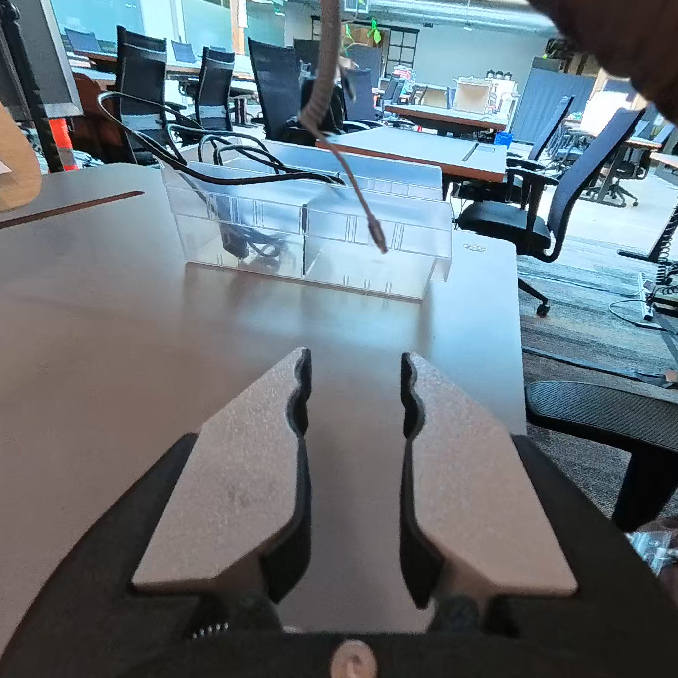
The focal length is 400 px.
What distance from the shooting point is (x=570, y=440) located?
4.556 feet

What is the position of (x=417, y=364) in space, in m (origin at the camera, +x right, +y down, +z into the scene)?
(0.024, 0.009, 0.121)

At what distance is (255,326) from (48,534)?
0.699 feet

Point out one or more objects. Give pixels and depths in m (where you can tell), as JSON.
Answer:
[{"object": "office chair", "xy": [628, 429], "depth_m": 0.376}, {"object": "grey table", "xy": [38, 378], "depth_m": 0.273}, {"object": "clear plastic bin", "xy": [258, 223]}]

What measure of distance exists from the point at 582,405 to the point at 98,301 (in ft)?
1.588

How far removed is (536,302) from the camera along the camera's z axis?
7.959ft

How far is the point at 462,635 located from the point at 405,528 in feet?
0.079

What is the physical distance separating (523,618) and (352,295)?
0.389m

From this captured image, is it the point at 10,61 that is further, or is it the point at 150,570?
the point at 10,61

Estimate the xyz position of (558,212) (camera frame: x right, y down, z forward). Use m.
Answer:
(1.074, -0.597, 1.984)

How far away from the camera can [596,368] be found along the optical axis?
1.822m

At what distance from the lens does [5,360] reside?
0.936 ft

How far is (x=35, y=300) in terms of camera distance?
1.176 ft

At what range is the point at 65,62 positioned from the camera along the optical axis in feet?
2.899

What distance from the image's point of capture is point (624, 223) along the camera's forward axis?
14.932ft

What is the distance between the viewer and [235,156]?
21.05 inches
